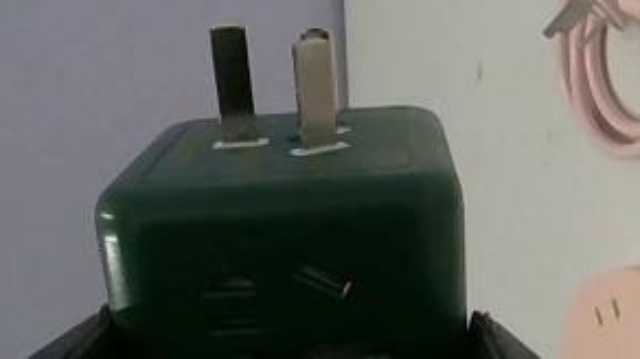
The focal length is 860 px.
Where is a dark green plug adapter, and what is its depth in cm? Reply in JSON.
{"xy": [268, 241], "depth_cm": 13.2}
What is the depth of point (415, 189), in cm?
13.1
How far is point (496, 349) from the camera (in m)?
0.123
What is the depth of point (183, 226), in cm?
13.2
